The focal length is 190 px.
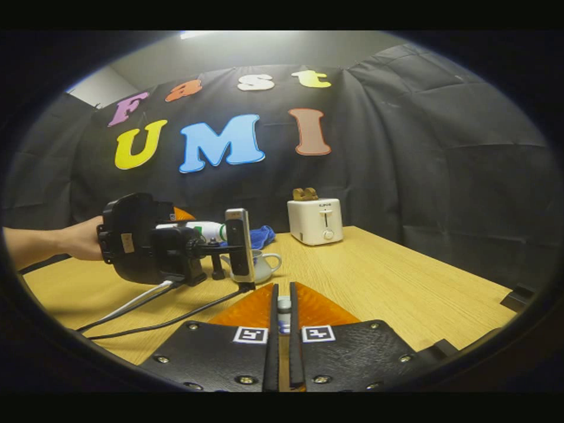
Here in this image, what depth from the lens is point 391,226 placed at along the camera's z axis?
2.353 feet

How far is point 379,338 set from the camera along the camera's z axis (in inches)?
2.18

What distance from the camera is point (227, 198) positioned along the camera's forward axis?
0.738 metres

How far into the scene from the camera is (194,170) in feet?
2.317

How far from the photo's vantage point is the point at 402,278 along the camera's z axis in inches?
10.41

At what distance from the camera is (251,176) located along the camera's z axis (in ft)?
2.419

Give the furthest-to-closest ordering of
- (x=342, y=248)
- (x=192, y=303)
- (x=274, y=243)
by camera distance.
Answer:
(x=274, y=243) > (x=342, y=248) > (x=192, y=303)

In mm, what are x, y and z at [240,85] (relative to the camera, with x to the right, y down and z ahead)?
(-182, -704, 748)

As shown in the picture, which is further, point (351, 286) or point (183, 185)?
point (183, 185)

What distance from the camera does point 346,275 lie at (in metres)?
0.321

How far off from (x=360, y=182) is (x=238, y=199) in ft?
1.679

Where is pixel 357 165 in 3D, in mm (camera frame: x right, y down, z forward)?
(321, -229, 769)

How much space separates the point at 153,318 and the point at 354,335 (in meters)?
0.273

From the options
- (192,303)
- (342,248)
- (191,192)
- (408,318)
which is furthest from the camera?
(191,192)

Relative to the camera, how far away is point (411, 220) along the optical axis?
2.095 feet

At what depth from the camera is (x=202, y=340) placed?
56 mm

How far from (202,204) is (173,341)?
735mm

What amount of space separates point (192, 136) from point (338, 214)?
671mm

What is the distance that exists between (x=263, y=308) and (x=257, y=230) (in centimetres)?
63.3

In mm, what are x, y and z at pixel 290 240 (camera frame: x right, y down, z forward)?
(32, 110, 662)

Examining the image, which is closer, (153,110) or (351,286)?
(351,286)

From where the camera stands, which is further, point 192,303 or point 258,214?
point 258,214

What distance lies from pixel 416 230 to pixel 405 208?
109 millimetres
